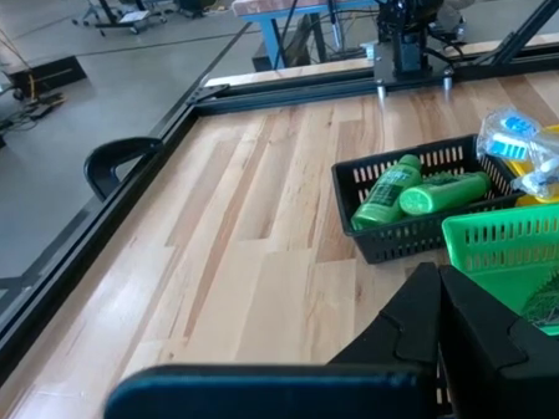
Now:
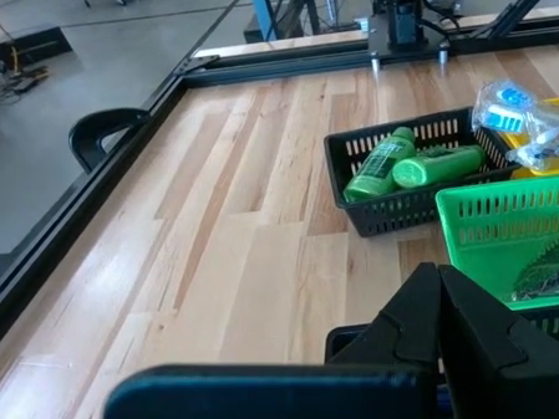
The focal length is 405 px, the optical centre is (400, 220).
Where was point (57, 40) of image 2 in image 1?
[73, 68]
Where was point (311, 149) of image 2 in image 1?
[319, 176]
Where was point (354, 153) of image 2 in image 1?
[361, 180]
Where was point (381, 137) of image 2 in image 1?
[388, 164]
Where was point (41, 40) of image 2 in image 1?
[57, 68]
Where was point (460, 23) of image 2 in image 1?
[463, 50]
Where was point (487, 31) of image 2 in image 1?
[490, 58]
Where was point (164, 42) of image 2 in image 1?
[175, 69]
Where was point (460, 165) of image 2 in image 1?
[465, 193]
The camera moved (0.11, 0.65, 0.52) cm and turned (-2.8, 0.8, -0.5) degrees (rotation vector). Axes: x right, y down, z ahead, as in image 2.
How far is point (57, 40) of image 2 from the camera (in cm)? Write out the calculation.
Same point in image 1: (73, 68)
Lens distortion: small
Without the rotation = (73, 68) rotated by (2.8, -0.8, 0.5) degrees = (58, 40)
Disparity in x = 58 - 57 = 1 px, too small to triangulate
Depth ≈ 358.9 cm
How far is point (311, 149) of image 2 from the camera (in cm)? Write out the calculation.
Same point in image 1: (319, 176)
Lens distortion: small
Without the rotation = (319, 176) rotated by (2.8, -0.8, 0.5) degrees = (313, 155)
Disparity in y = 155 - 149 = 6 px, too small to triangulate
Depth ≈ 48.2 cm
